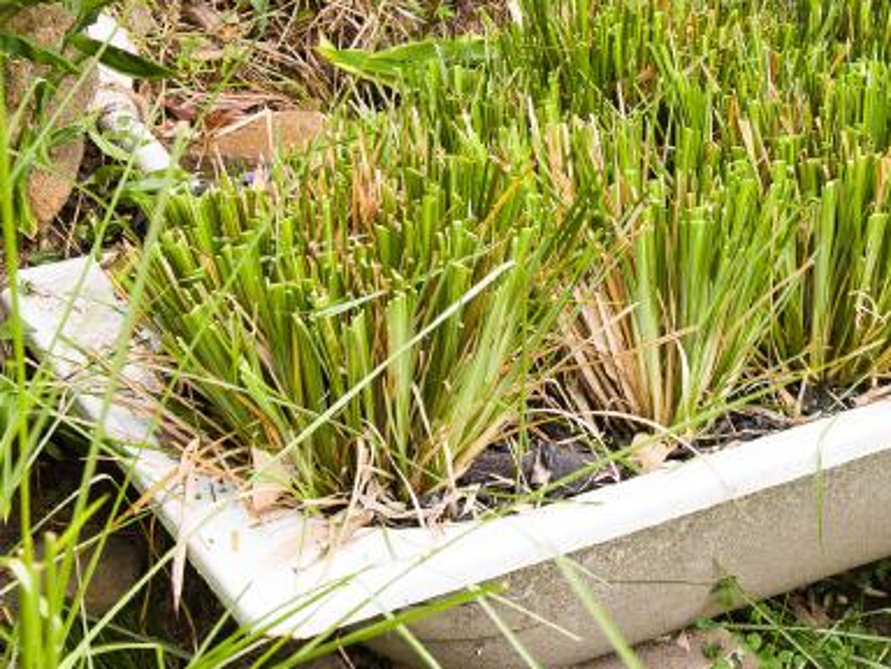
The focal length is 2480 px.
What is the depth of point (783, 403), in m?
2.757
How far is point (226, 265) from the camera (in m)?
2.501
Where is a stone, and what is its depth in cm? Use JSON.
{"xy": [660, 665], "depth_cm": 283.8}
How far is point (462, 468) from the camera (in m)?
2.550
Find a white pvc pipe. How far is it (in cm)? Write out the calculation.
Location: (124, 103)
Edge pixels: (96, 17), (147, 173)
Apparent size = sqrt((147 - 96)**2 + (173 - 17)**2) = 164 px
Real size ~ 19.8 cm
Distance from the camera = focal length * real size / apparent size = 2480 * 19.8 / 164 = 299.4 cm
